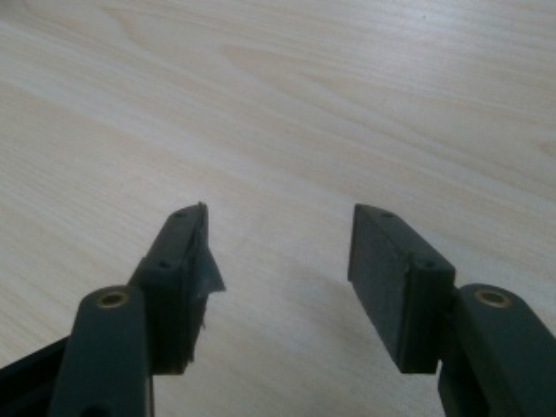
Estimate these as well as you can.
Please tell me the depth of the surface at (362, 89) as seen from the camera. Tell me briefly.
The surface at (362, 89) is at a depth of 17.2 centimetres.
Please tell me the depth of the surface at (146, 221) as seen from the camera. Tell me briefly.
The scene depth at the surface at (146, 221) is 15.6 centimetres.
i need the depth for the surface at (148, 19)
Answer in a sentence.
In this image, the depth of the surface at (148, 19) is roughly 20.4 centimetres.
